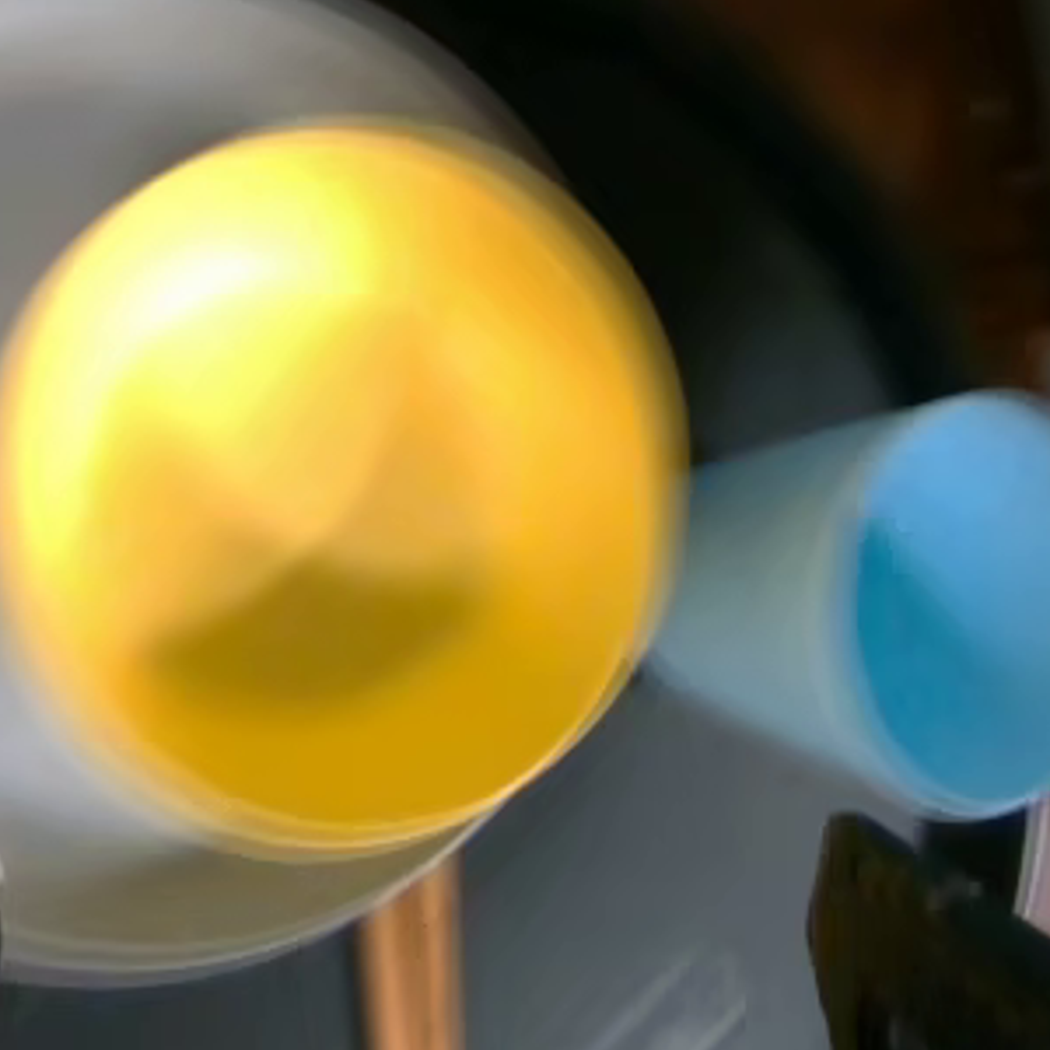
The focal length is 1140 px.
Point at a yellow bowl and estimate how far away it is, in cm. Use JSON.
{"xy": [327, 446], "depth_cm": 23.7}
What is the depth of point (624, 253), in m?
0.281
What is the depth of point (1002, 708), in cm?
22.8
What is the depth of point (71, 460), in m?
0.211
